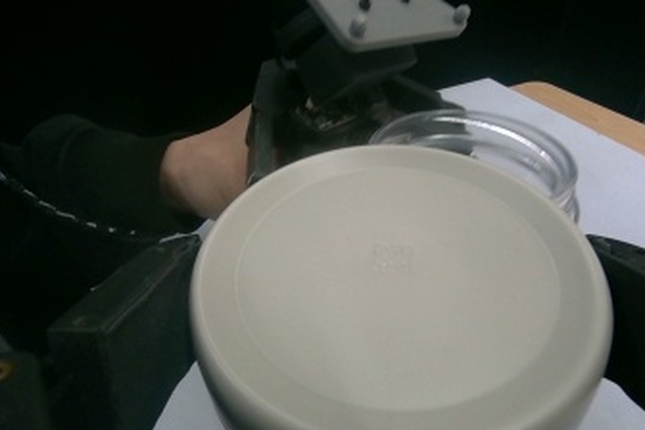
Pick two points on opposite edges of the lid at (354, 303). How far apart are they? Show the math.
Real size ~ 7.3 cm
Endpoints: (191, 303), (611, 303)
Apparent size = 611 - 191 = 420 px
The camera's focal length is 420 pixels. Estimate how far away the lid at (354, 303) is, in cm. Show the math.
Depth = focal length * real size / apparent size = 420 * 7.3 / 420 = 7.3 cm
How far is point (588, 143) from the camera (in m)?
0.46
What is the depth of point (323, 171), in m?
0.10
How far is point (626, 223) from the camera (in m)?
0.35
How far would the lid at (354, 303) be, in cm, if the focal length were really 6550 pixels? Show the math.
Depth = focal length * real size / apparent size = 6550 * 7.3 / 420 = 113.8 cm
